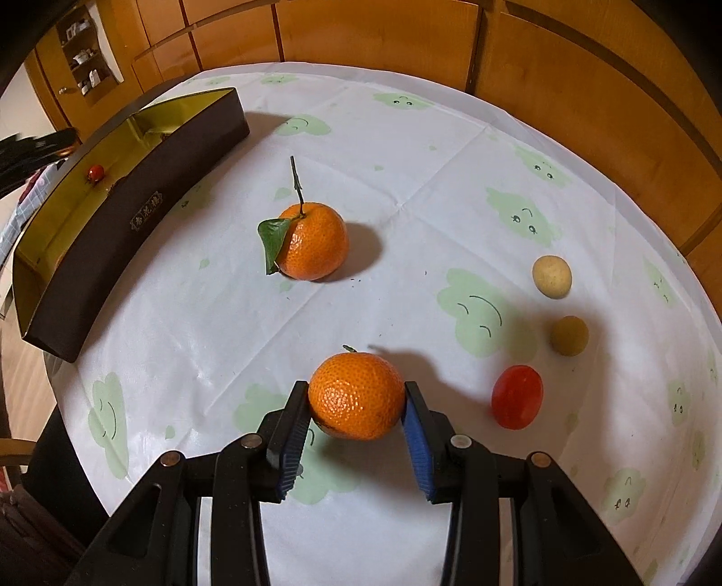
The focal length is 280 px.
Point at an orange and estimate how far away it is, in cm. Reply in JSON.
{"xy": [314, 249], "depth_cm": 12.7}
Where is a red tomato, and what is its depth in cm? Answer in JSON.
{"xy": [517, 395], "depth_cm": 10.8}
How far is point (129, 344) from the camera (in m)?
0.135
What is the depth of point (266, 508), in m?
0.105
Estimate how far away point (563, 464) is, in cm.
10.7
